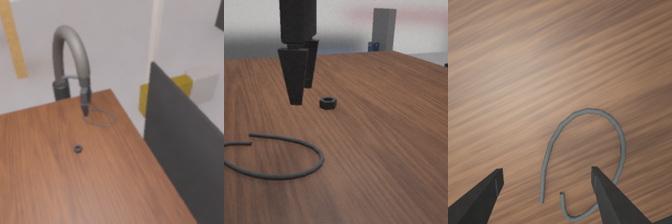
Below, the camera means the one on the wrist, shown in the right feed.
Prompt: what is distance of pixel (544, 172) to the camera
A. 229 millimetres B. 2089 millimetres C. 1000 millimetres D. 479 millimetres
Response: A.

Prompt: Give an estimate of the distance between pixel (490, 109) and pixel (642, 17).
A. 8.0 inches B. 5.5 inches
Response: A.

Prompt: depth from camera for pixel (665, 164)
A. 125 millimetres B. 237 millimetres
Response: B.

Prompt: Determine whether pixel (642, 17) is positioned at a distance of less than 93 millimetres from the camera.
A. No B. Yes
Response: A.

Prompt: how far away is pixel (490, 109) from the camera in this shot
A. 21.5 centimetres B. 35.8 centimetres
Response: A.

